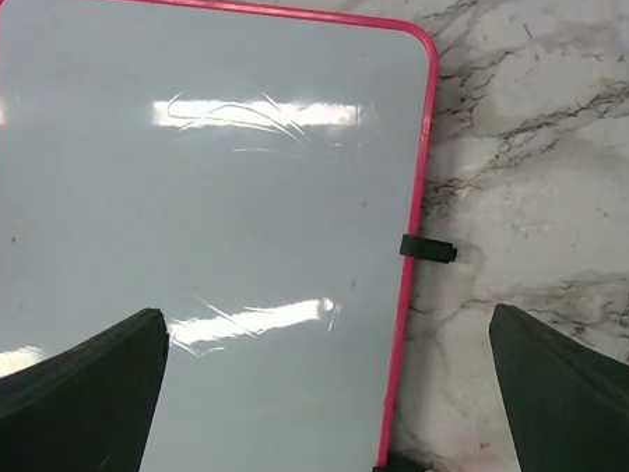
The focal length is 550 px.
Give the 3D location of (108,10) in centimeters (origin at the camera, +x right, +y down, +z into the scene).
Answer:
(-12.5, -13.8, 34.3)

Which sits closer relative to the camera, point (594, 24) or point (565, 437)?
point (565, 437)

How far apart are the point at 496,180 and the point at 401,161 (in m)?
0.061

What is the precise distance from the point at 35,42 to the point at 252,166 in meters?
0.154

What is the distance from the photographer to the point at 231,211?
34.7 cm

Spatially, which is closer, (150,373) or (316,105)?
(150,373)

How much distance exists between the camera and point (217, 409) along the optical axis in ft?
1.173

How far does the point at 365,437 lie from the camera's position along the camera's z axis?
1.150 ft

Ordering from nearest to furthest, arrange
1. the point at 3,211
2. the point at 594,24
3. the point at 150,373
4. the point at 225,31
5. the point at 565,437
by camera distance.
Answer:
1. the point at 565,437
2. the point at 150,373
3. the point at 594,24
4. the point at 225,31
5. the point at 3,211

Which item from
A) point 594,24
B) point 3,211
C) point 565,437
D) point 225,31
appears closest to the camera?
point 565,437

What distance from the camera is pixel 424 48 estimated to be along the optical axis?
328 mm

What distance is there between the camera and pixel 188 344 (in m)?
0.356

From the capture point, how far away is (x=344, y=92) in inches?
13.17

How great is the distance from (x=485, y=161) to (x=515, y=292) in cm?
8.4

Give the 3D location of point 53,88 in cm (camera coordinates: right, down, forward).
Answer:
(-16.1, -9.1, 35.0)

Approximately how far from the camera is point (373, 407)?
0.348m

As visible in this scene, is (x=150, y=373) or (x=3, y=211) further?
(x=3, y=211)

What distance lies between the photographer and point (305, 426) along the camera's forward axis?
0.353 m

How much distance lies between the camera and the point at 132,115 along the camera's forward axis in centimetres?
34.7

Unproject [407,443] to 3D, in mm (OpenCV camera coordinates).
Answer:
(64, 143, 372)

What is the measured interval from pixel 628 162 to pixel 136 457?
0.934 feet

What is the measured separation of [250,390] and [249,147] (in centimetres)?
15.4

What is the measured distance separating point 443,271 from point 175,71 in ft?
0.691
